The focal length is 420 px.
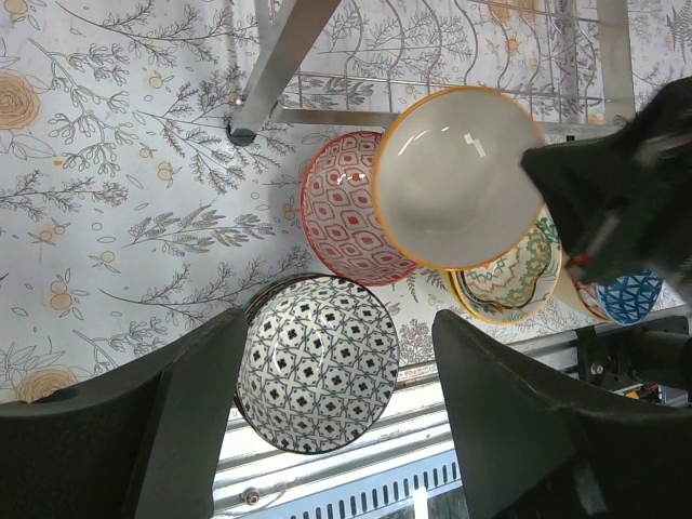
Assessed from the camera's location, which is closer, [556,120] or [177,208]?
[177,208]

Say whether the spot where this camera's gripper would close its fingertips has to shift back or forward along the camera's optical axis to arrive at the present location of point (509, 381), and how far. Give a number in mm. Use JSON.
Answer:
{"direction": "back", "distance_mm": 64}

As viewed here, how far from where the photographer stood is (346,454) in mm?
366

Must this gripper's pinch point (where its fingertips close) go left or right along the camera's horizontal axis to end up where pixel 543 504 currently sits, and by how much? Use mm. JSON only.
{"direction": "right", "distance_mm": 37}

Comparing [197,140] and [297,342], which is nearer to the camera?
[297,342]

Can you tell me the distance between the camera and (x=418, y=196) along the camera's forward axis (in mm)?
277

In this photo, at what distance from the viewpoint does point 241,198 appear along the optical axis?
1.101 feet

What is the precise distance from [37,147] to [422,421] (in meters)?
0.38

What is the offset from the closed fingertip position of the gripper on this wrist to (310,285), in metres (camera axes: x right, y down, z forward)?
(-0.020, -0.006, 0.117)

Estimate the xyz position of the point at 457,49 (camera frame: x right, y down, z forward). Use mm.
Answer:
(111, -218, 420)

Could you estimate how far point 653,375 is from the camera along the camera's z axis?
1.566 feet

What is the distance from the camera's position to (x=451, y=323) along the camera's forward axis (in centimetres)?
12.9

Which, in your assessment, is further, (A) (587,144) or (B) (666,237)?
(A) (587,144)

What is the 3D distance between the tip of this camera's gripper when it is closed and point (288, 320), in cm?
11.6

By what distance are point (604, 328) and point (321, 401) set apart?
387mm

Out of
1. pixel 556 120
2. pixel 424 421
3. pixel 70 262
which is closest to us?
pixel 70 262

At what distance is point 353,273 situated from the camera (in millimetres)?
307

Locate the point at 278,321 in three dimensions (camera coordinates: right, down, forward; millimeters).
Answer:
(-42, 34, 255)

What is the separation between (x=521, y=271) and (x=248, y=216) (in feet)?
0.82

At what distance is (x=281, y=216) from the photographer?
348mm

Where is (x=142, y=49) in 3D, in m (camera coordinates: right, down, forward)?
(-0.153, -0.161, 0.309)

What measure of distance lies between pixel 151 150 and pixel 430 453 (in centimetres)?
35.9

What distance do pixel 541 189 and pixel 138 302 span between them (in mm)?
284

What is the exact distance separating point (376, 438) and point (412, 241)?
202mm

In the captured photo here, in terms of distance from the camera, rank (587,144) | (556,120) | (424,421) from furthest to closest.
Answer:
(556,120) > (424,421) > (587,144)

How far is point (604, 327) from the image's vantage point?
496 millimetres

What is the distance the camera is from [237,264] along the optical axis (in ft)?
1.09
